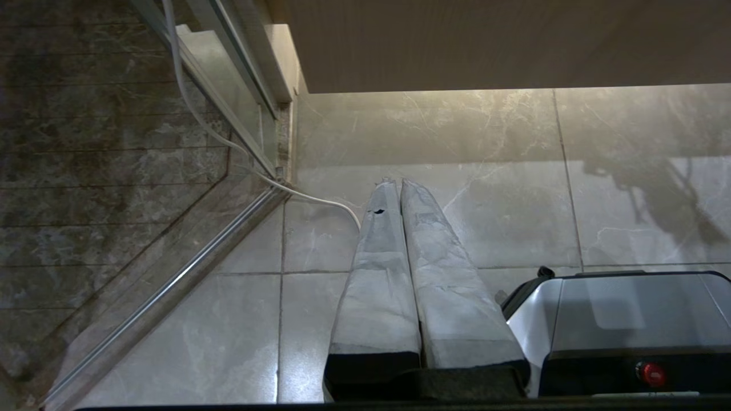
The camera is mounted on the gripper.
Q: distance between point (499,129) and point (261,350)?
[A] 24.0 inches
[B] 12.2 inches
A

For this image, determine the depth of point (153,313).
[A] 16.6 inches
[B] 37.8 inches
[C] 11.0 inches
[D] 25.1 inches
D

need distance point (546,202) to point (153,313)
[A] 6.9 inches
[B] 14.1 inches
[C] 59.4 inches
[D] 29.0 inches
D

Give the depth of point (546,202) relative to the camera.
[A] 16.9 inches
[B] 27.8 inches
[C] 45.8 inches
B

Quick one: depth of point (292,102)?
[A] 28.2 inches
[B] 20.0 inches
[C] 39.7 inches
[D] 14.2 inches
A

Tell me the distance from the viewpoint to point (30,158).
[A] 109.1 inches
[B] 55.6 inches
[C] 28.4 inches
C

